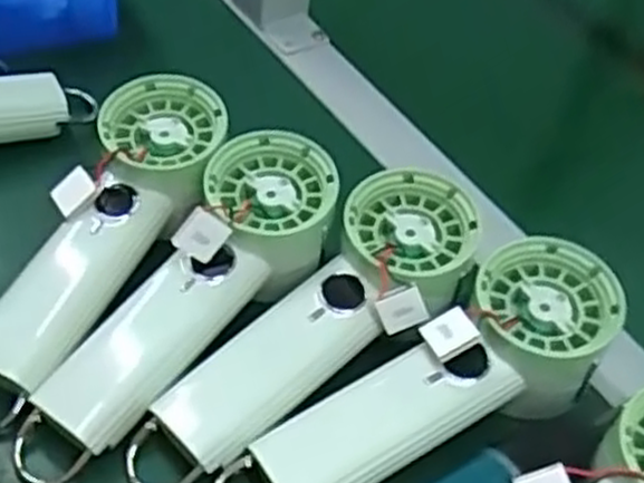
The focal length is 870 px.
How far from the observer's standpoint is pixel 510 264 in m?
0.403

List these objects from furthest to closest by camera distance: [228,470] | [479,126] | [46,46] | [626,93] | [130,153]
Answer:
1. [626,93]
2. [479,126]
3. [46,46]
4. [130,153]
5. [228,470]

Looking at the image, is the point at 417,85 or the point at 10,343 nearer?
the point at 10,343

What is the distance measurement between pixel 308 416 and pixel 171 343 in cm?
6.8

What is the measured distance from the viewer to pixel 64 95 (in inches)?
19.70

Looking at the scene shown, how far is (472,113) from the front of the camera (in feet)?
2.853

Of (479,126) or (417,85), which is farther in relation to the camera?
(479,126)

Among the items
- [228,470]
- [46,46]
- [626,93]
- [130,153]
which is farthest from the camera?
[626,93]

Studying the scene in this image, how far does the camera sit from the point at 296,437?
14.43 inches

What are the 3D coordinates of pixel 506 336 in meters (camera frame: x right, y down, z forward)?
(0.079, 0.041, 0.379)

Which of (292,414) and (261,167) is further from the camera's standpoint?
(261,167)

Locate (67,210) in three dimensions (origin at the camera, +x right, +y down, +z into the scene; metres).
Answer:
(-0.120, -0.015, 0.406)

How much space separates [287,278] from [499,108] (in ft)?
1.779

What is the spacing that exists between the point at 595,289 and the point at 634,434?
0.069 metres

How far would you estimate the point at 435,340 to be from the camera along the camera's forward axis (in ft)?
1.245

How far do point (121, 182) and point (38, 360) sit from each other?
0.099 metres

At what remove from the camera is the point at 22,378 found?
36.4 cm

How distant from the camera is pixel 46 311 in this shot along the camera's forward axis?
1.252ft

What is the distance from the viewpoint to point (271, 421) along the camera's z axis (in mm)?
371

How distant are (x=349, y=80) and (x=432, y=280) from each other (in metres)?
0.299

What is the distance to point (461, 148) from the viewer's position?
890 millimetres

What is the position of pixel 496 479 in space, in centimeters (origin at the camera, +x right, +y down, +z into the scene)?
(7.0, 9.6, 35.6)

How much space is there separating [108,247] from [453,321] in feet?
0.532
